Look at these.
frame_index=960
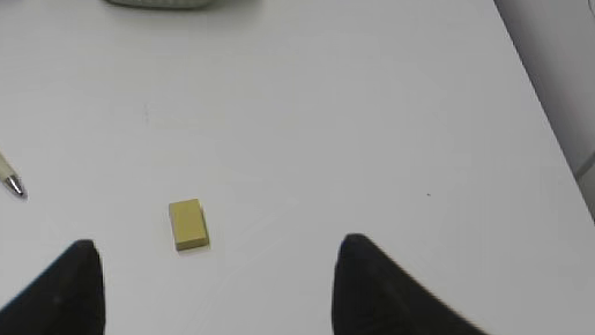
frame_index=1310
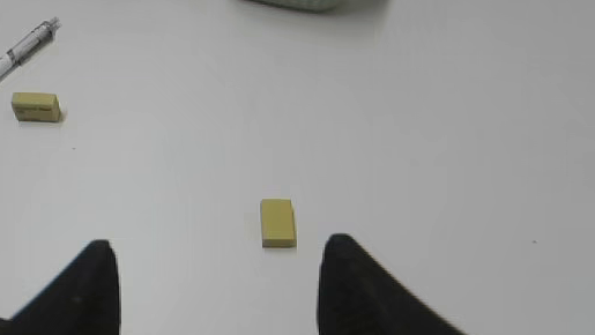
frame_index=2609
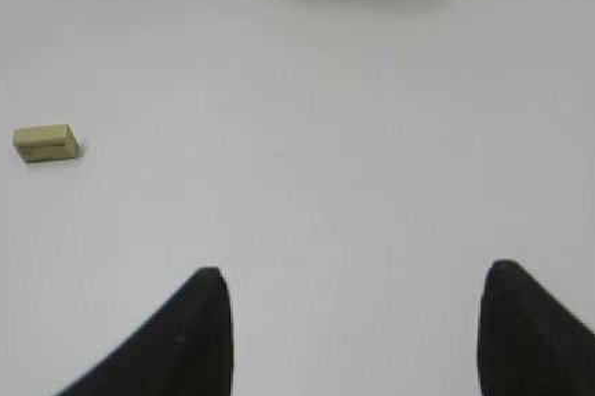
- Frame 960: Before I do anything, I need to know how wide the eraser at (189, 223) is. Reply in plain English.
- The eraser at (189, 223): about 23 millimeters.
